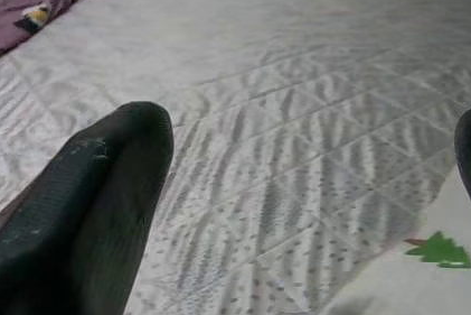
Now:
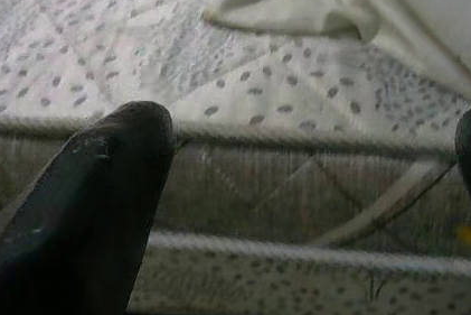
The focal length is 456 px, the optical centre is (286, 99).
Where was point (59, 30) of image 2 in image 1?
out of view
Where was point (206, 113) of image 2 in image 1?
out of view
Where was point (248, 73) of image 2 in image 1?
out of view
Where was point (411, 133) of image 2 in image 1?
out of view
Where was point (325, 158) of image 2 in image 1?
out of view
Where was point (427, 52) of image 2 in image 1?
out of view
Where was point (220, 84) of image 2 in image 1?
out of view
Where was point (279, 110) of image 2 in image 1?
out of view
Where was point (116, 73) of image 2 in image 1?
out of view
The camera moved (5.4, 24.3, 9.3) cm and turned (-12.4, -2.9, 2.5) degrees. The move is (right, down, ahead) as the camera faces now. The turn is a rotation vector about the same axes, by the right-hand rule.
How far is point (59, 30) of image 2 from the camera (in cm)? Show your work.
Same point in image 1: out of view, so can't triangulate
Estimated depth ~ 32.9 cm
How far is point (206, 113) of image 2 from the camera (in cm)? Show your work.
Same point in image 1: out of view, so can't triangulate
Estimated depth ~ 25.9 cm
